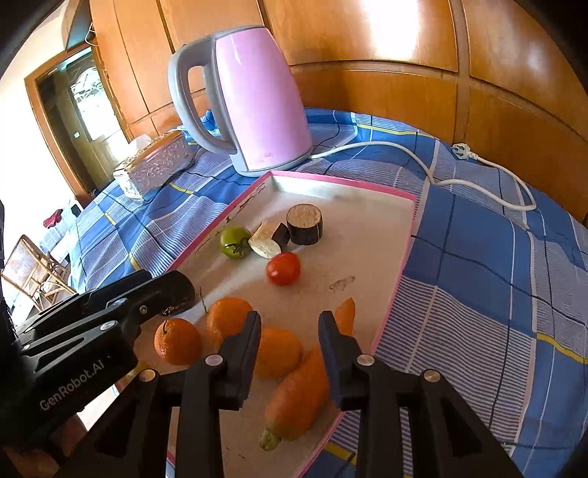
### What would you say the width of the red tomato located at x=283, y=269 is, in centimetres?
2.9 centimetres

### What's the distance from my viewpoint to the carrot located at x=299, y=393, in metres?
0.111 metres

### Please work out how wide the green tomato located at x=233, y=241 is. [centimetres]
2.8 centimetres

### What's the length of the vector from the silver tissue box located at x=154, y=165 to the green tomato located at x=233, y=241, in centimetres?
34.0 centimetres

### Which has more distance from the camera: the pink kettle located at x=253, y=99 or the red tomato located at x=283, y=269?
the pink kettle

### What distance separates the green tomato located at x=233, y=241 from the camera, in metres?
0.206 metres

